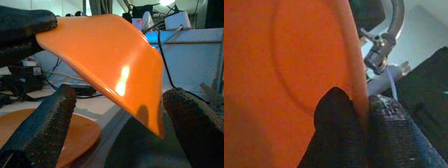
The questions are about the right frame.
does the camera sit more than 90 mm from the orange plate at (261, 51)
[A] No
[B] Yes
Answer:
[B] Yes
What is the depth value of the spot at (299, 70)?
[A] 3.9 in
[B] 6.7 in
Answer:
[B] 6.7 in
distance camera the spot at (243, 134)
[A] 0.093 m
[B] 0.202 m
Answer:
[B] 0.202 m
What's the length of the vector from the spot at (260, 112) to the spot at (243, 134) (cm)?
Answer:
2.2 cm
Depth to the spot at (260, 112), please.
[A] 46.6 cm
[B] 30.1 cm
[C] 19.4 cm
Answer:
[C] 19.4 cm
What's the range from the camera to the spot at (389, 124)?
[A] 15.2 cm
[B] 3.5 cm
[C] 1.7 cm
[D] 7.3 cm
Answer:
[D] 7.3 cm
